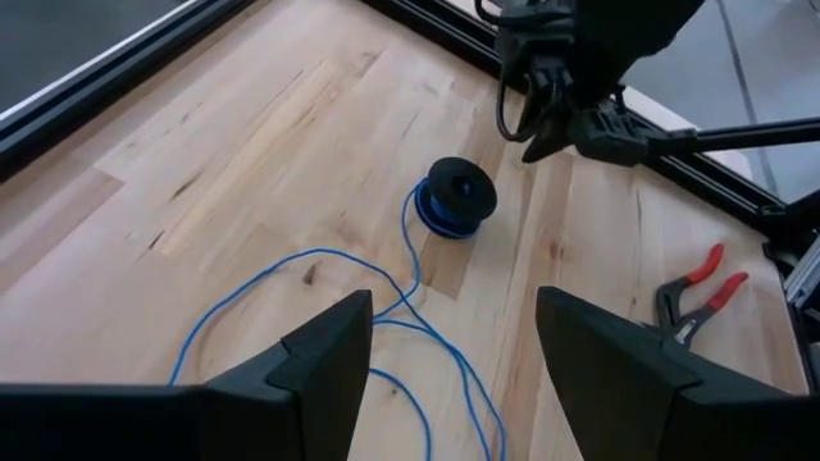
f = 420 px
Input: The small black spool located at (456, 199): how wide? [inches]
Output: 2.3
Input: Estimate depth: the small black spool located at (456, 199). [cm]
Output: 35.6
